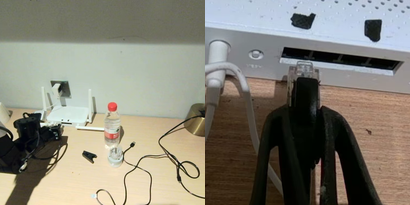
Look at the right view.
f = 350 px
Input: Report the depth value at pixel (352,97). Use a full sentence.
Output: Pixel (352,97) has a depth from the camera of 0.181 metres.
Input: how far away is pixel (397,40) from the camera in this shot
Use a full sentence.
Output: The distance from the camera to pixel (397,40) comes out to 0.157 metres.
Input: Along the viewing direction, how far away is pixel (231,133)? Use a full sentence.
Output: Seen from the camera, pixel (231,133) lies at a depth of 0.155 metres.
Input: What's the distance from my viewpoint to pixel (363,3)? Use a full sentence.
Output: Pixel (363,3) lies at roughly 0.162 metres from the camera.
